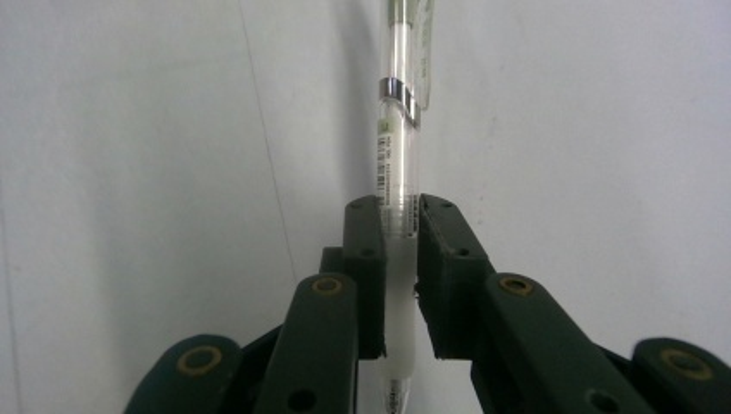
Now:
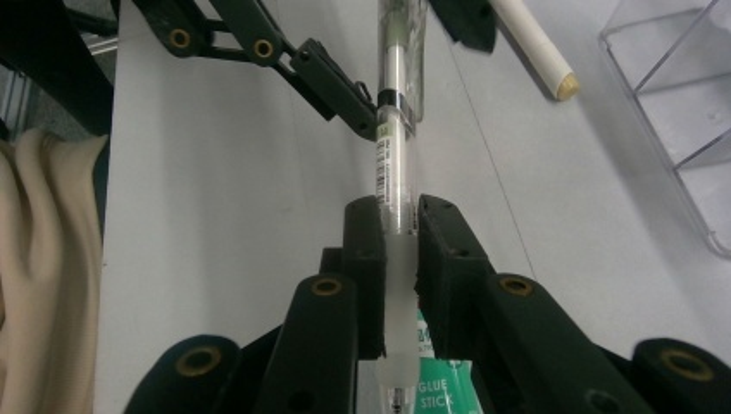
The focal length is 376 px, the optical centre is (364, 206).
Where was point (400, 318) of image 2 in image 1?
moved
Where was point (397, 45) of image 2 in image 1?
moved
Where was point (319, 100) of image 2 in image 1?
moved
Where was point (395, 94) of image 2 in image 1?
moved
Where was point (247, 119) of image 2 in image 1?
out of view
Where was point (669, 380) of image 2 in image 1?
on the gripper
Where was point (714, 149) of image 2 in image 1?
out of view
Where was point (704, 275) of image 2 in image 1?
out of view
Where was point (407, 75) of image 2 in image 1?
moved
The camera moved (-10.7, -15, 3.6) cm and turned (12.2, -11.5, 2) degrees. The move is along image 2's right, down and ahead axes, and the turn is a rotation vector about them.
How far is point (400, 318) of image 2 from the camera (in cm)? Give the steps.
In image 1: it moved, so can't triangulate
Depth ≈ 9.3 cm
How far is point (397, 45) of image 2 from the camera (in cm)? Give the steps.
In image 1: it moved, so can't triangulate
Depth ≈ 8.8 cm
